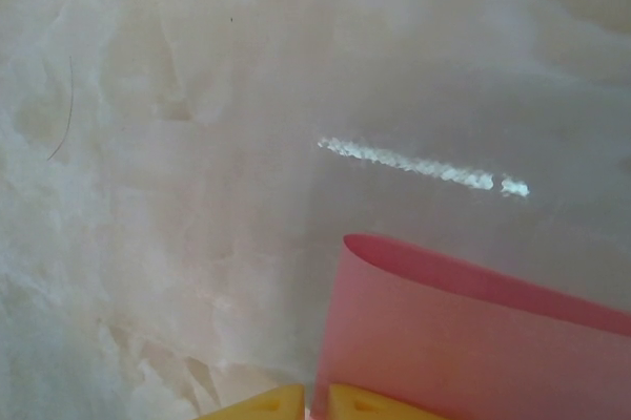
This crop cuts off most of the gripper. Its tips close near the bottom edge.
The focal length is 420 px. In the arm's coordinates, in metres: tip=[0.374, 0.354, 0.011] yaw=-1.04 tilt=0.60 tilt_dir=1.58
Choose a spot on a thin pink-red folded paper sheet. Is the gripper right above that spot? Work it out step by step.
Thin pink-red folded paper sheet: at (485, 379)
Going straight down, the gripper lands at: (321, 401)
Error right in the image ≈ 0.035 m
Error up in the image ≈ 0.014 m
Image right, in the arm's axes = (cos(yaw), sin(yaw)) = (cos(-1.04), sin(-1.04)) = (0.506, -0.862)
Image up, in the arm's axes = (-sin(yaw), cos(yaw)) = (0.862, 0.506)
Move = error right * image right + error up * image up = 0.035 * (0.506, -0.862) + 0.014 * (0.862, 0.506) = (0.030, -0.023) m
Goal = tip + move = (0.374, 0.354) + (0.030, -0.023) = (0.404, 0.331) m
Distance to move = sqrt(0.030^2 + (-0.023)^2) = 0.038 m
Lined up (within 0.02 m)? 0.038 >= 0.02, so no
